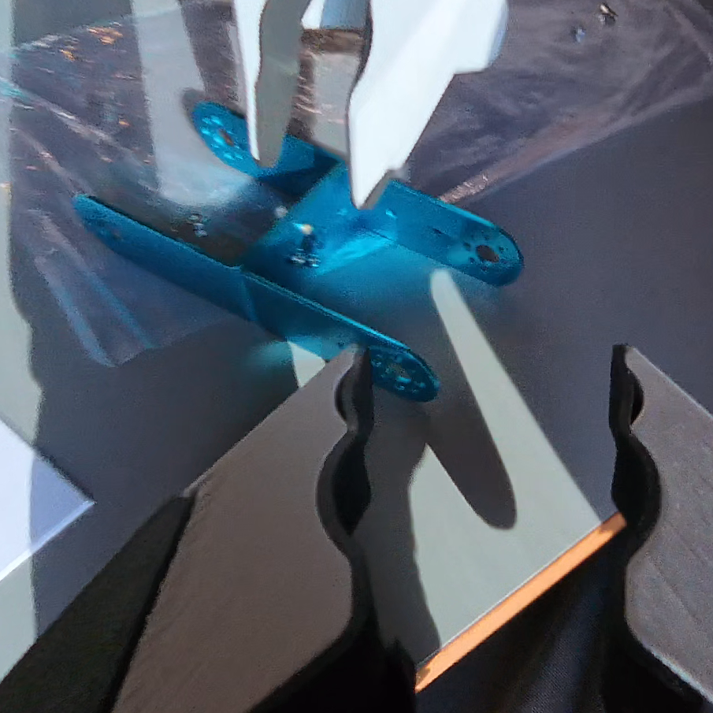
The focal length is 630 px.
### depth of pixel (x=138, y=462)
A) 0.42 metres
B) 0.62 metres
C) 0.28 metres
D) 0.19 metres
D

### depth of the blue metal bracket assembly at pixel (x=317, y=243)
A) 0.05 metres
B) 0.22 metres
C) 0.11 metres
B

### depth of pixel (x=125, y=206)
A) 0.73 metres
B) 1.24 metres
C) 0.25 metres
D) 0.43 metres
C

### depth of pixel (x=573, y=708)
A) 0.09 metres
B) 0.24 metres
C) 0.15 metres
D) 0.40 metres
C

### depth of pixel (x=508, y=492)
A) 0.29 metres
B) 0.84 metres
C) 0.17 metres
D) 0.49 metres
C

